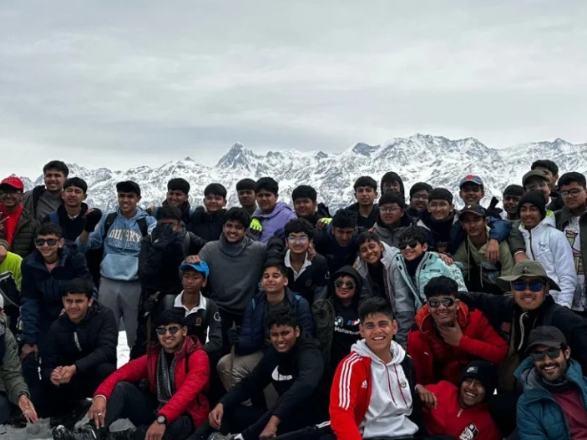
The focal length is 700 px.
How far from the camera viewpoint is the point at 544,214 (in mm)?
8720

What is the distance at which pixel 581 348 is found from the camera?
6415 mm

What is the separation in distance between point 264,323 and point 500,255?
3.02 meters

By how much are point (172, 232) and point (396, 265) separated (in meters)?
3.26

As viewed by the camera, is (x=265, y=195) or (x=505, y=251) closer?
(x=505, y=251)

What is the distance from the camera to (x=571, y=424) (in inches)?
238

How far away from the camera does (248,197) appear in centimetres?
1173

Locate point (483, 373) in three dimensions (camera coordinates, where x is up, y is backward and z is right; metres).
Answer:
(-1.54, -6.87, 1.91)

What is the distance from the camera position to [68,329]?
28.4ft

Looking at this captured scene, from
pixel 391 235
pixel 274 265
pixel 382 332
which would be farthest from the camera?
pixel 391 235

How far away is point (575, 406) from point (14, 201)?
8214 mm

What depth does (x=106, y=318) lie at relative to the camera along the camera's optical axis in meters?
8.87

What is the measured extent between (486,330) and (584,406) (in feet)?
5.14

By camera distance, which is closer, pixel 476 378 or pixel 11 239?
pixel 476 378

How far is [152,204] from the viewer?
11001 mm

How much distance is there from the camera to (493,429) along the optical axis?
690 centimetres

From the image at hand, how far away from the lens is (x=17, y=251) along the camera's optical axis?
1020cm

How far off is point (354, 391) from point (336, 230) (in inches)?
133

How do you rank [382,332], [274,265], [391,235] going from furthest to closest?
[391,235], [274,265], [382,332]

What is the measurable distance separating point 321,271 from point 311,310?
0.74m

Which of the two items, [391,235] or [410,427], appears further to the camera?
[391,235]

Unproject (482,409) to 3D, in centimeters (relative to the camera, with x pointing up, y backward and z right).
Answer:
(-192, -691, 191)

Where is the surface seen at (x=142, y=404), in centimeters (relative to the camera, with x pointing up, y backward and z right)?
(-220, -824, -180)
